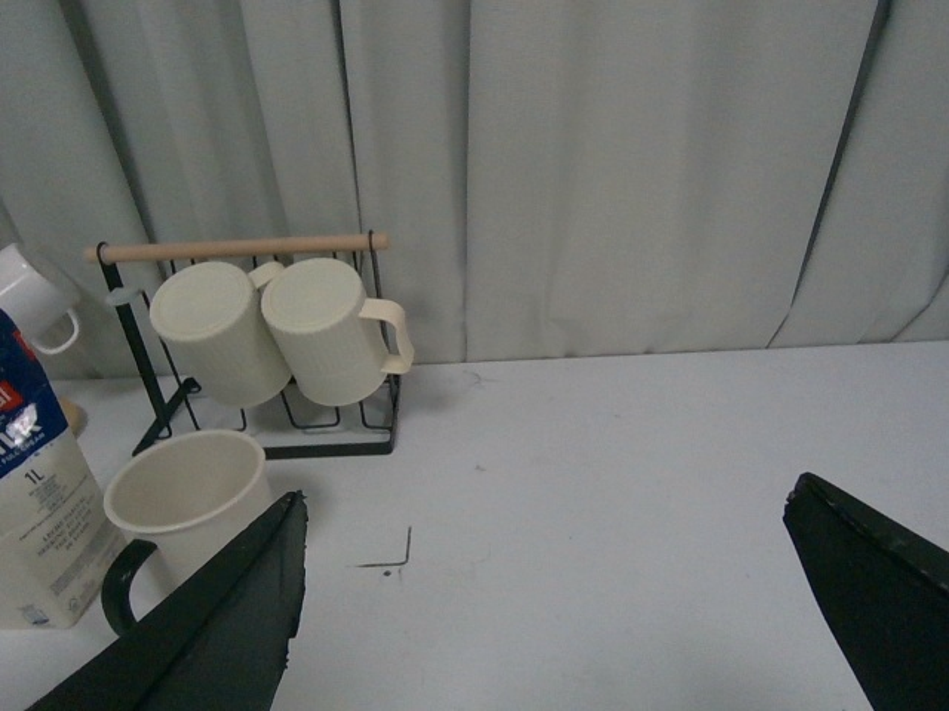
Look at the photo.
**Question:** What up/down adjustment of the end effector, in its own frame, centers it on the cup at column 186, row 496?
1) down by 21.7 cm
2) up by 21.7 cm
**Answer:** 1

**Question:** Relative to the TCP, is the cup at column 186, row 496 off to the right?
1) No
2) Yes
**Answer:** 1

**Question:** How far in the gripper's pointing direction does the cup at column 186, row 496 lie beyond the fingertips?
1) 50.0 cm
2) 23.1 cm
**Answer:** 2

